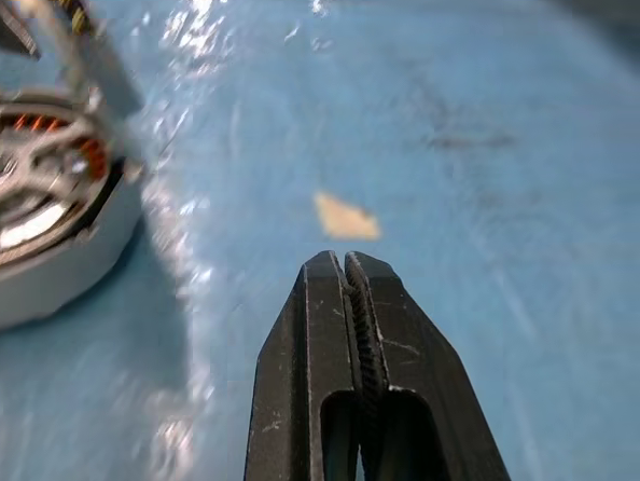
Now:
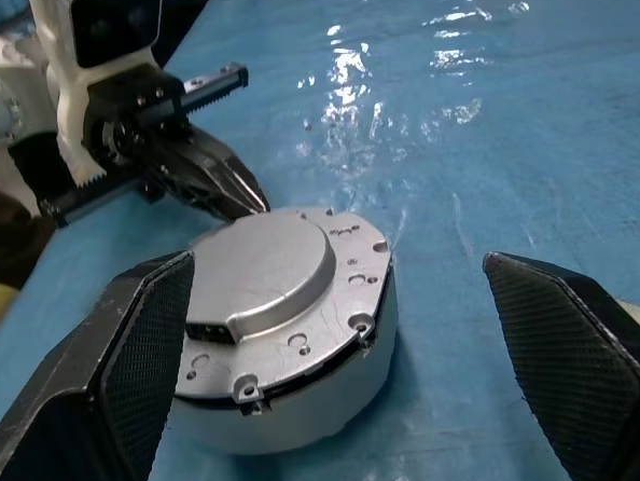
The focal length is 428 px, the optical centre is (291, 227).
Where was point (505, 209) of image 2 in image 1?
[277, 122]
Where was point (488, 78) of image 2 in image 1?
[300, 8]
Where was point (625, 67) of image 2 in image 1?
[409, 22]
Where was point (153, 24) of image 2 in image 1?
out of view
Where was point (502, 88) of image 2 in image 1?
[309, 20]
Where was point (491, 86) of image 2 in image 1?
[300, 16]
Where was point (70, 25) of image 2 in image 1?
out of view
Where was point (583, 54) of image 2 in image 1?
[383, 5]
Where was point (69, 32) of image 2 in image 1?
out of view
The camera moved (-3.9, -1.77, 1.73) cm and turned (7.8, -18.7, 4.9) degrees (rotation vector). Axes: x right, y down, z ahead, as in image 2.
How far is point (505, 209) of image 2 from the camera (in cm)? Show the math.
Same point in image 1: (277, 122)
Lens distortion: small
With the camera's turn undone = (277, 122) rotated by (-7.8, 18.7, -4.9) degrees = (412, 175)
Disparity in x = 412 - 505 = -93 px
Pixels from centre = 412 - 291 = 121 px
Depth = (focal length * move right - pixels from centre * move ahead) / disparity = (428 * (-3.9) - 121 * 1.73) / (-93) = (-1669.2 - 209.33) / (-93) = -1878.53 / (-93) = 20.2 cm
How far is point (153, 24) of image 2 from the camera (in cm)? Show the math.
Same point in image 1: out of view, so can't triangulate
Depth ≈ 18.4 cm
